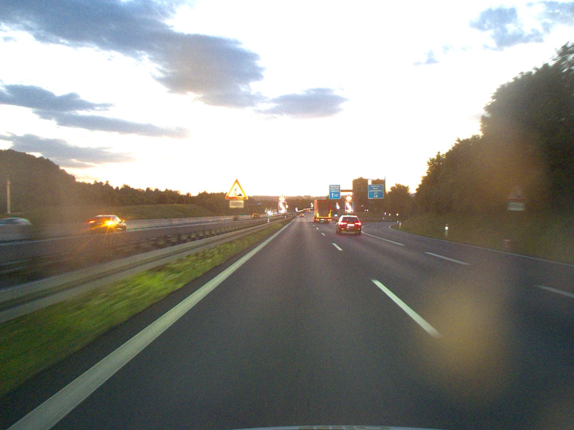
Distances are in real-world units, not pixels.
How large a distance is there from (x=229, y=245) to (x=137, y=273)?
13.5 metres

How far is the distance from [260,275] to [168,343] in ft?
25.8

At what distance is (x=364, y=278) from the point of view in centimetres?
1372

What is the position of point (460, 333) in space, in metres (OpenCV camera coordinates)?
(2.26, 1.48, 7.46)

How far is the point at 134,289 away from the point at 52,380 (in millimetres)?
5316

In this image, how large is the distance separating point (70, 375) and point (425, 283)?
8952mm

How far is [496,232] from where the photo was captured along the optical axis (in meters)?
33.9

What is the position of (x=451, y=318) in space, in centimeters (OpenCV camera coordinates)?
(244, 146, 850)

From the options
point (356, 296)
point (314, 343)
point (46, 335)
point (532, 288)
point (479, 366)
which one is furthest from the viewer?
point (532, 288)

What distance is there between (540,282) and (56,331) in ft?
34.7

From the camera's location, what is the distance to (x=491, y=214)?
155 feet

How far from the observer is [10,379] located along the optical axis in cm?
542

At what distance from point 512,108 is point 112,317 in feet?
147

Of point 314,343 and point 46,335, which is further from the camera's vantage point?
point 46,335

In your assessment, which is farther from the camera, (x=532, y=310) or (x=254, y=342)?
(x=532, y=310)

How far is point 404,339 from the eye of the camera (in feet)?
23.3

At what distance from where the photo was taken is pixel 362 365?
5.91 metres

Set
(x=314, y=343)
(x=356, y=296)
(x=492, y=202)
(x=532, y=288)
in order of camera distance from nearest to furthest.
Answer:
1. (x=314, y=343)
2. (x=356, y=296)
3. (x=532, y=288)
4. (x=492, y=202)

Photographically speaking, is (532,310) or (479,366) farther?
(532,310)

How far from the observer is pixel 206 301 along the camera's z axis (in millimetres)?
10031

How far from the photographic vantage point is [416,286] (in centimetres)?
1253

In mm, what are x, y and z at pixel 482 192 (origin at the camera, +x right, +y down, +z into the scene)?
(16181, -1786, 47271)

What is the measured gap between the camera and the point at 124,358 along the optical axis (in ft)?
20.1
